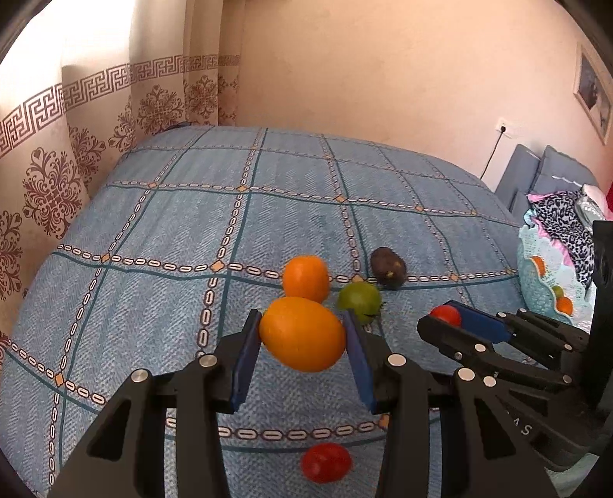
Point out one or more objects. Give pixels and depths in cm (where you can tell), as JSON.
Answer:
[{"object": "large orange fruit", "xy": [303, 339], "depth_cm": 10.1}, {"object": "wall socket", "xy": [503, 128]}, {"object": "blue checked bedspread", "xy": [189, 231], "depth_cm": 22.0}]

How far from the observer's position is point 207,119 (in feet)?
2.133

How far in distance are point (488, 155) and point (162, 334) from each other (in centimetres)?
170.5

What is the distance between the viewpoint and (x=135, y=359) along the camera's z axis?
0.411 ft

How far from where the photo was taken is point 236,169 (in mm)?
315

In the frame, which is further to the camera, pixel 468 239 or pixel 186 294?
pixel 468 239

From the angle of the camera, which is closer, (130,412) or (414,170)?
(130,412)

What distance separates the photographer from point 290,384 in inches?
5.60

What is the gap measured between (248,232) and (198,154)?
0.208 meters

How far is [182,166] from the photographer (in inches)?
12.03

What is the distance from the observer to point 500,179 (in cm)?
119.6

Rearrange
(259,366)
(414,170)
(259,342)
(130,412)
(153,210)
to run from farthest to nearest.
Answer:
(414,170)
(153,210)
(259,366)
(259,342)
(130,412)

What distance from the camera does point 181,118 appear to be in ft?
1.579

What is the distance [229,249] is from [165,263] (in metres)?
0.062

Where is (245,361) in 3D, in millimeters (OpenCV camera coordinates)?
(-23, 43, 82)

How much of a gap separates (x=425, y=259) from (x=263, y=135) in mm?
378

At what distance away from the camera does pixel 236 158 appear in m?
0.336

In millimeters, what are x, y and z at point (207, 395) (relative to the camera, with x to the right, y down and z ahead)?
(-31, 45, 59)
